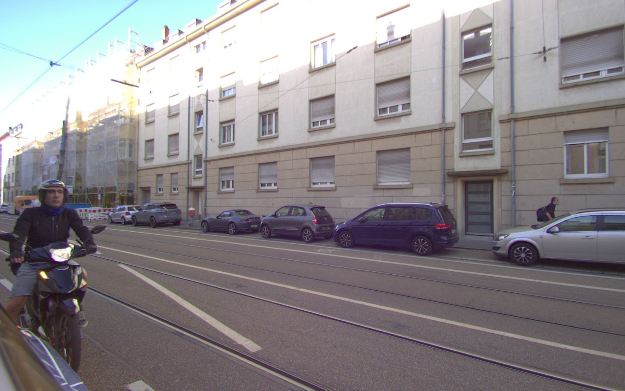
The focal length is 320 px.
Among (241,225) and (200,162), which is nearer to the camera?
(241,225)

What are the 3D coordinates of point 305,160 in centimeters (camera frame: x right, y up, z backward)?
(-10, 184, -1833)

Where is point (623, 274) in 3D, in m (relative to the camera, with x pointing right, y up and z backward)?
(7.38, -1.82, -7.58)

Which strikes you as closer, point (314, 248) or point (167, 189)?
point (314, 248)

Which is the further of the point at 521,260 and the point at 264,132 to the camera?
the point at 264,132

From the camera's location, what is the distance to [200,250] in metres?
10.5

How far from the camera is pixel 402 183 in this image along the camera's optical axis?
1504 centimetres

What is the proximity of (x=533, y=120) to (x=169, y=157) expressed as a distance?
25382 millimetres

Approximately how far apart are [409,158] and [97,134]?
105 ft

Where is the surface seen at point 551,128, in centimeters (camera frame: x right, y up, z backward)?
(863, 227, -1150)

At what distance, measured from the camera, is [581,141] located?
11126 millimetres

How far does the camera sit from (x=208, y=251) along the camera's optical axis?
10299 millimetres

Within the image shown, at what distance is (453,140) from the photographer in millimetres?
13528

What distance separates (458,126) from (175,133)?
22.2 meters

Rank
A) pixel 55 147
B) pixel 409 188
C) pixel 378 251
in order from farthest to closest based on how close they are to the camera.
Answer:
pixel 55 147
pixel 409 188
pixel 378 251

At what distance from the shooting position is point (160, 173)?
2846cm

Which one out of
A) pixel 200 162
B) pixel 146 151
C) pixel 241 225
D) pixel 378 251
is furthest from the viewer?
pixel 146 151

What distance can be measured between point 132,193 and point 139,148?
419 centimetres

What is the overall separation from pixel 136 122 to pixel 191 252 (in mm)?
26052

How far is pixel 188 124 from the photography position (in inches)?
1020

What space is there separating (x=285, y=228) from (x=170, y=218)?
35.8ft

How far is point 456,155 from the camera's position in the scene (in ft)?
44.1

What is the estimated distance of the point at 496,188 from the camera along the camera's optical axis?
41.0 ft
